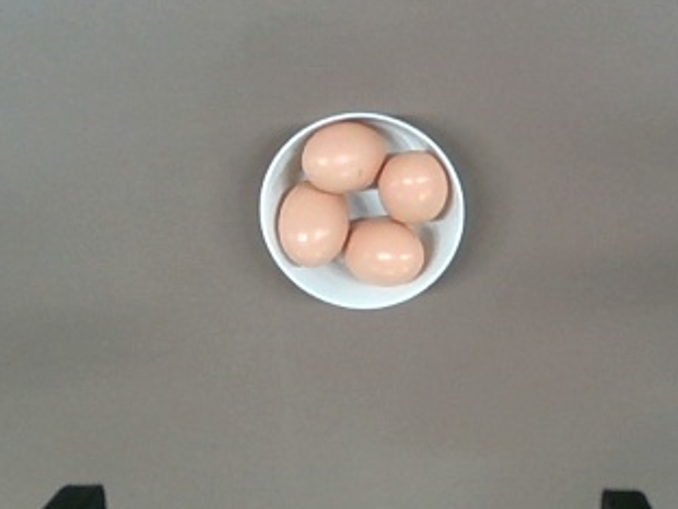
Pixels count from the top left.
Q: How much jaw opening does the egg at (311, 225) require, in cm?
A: 4.0 centimetres
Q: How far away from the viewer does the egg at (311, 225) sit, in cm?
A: 48.7 centimetres
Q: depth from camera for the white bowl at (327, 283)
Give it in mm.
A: 508 millimetres
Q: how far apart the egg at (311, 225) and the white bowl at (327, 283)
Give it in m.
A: 0.042 metres
